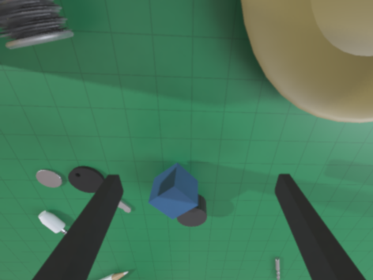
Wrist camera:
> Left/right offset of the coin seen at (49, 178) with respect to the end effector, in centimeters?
left by 11.7 centimeters
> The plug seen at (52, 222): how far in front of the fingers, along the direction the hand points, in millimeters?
19 millimeters
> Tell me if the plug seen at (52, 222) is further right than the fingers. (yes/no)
no
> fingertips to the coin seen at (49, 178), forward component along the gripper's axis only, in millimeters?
25 millimeters
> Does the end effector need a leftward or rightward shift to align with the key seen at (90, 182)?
left
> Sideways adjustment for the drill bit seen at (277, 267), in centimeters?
right by 9.3 centimeters
